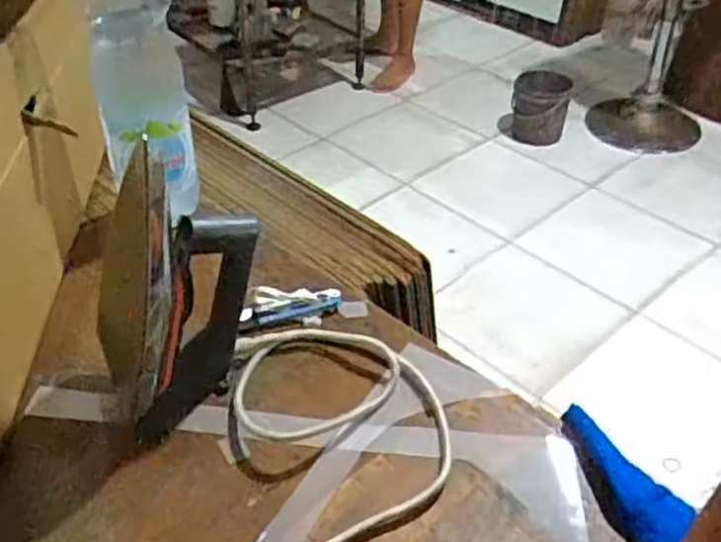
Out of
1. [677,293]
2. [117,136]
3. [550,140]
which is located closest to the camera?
[117,136]

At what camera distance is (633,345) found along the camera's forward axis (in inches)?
70.57

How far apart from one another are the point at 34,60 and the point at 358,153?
1.787 meters

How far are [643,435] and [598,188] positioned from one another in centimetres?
95.3

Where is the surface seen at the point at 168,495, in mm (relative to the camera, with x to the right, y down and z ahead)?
(-142, 165, 553)

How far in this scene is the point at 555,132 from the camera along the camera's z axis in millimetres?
2464

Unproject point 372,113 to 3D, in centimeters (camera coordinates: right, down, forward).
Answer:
(4.6, -58.4, 277.5)

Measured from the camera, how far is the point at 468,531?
524 millimetres

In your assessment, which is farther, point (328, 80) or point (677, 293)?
point (328, 80)

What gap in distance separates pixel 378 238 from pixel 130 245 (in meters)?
0.303

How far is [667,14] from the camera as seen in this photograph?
8.192ft

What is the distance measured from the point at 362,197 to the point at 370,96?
0.665m

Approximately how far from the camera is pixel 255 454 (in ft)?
1.912

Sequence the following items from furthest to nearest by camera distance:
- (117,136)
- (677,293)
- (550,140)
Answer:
(550,140)
(677,293)
(117,136)

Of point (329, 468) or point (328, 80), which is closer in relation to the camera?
point (329, 468)

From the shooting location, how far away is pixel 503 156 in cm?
242.4

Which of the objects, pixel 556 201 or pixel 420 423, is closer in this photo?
pixel 420 423

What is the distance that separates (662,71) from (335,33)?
117.2 cm

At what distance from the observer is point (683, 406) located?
165.1 centimetres

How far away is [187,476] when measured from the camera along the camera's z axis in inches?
22.25

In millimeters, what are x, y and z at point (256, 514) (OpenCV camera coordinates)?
(-76, 177, 545)

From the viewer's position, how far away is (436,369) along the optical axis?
65.0 centimetres

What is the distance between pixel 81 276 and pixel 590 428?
0.497 meters
